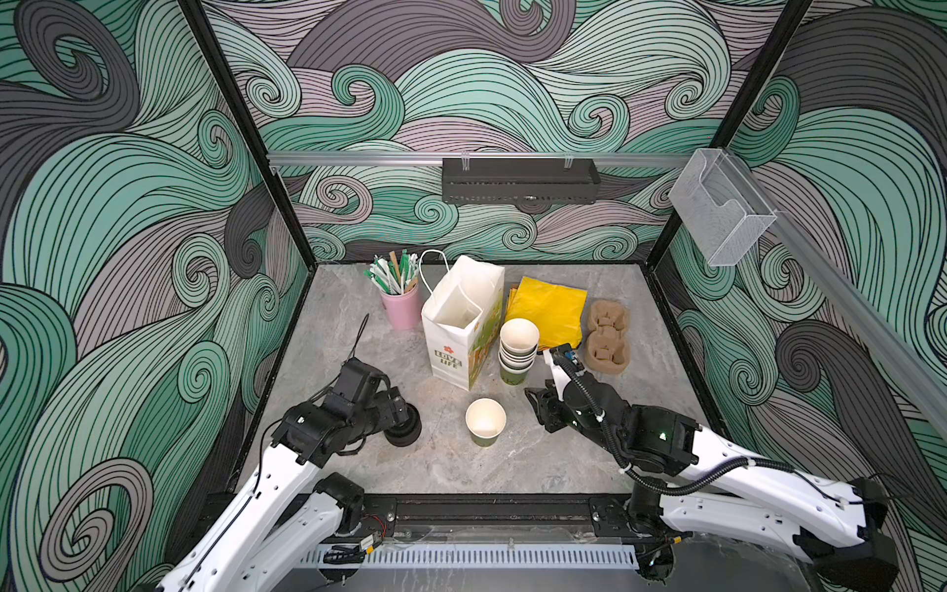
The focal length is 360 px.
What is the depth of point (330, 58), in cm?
80.5
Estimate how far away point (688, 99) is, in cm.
86.5
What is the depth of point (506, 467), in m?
0.81
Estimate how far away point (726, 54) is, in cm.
79.1
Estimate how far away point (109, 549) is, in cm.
56.5
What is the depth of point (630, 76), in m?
0.84
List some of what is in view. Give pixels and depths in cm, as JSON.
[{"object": "brown pulp cup carrier", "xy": [607, 351], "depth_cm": 97.2}, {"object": "pink holder cup", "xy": [403, 311], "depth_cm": 101.9}, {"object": "black cage frame post", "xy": [200, 19], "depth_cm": 72.7}]
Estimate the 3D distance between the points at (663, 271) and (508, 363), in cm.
72.9
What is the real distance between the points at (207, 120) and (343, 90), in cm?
30.2
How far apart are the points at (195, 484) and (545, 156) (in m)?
1.11
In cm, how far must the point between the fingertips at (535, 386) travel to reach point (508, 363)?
13.0
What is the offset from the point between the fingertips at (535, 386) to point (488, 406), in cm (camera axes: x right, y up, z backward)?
-9.1, -6.7, -8.2
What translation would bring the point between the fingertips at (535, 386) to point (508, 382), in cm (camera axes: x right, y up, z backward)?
-3.0, -4.3, -20.5
